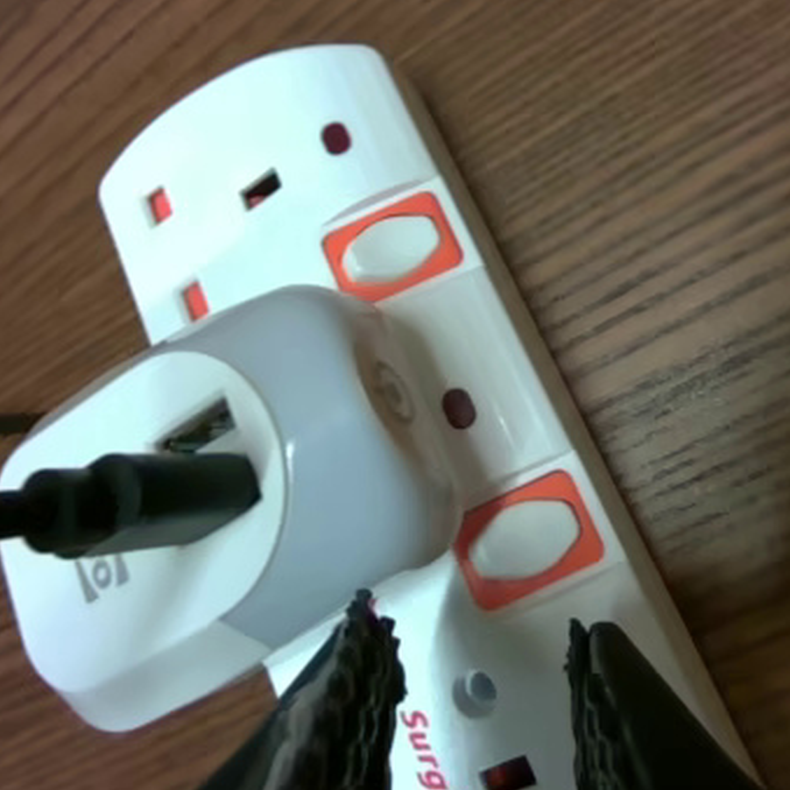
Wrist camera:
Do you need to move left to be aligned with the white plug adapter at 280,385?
Yes.

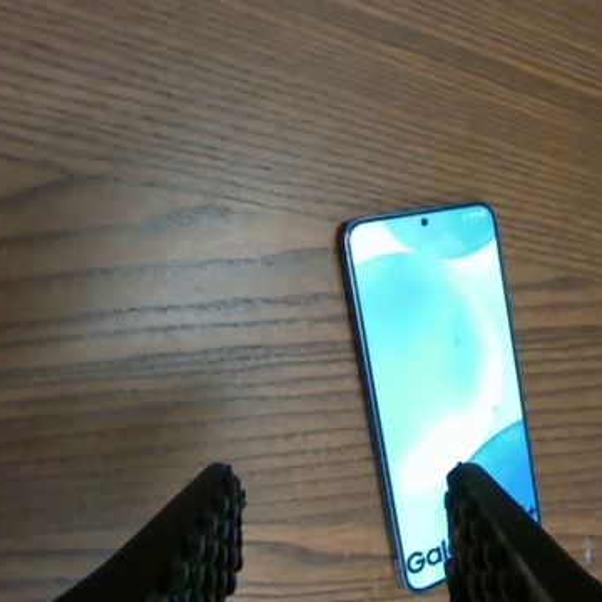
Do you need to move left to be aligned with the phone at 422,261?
No.

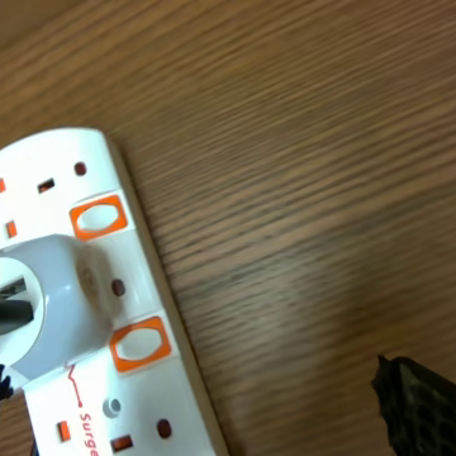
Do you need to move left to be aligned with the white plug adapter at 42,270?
Yes.

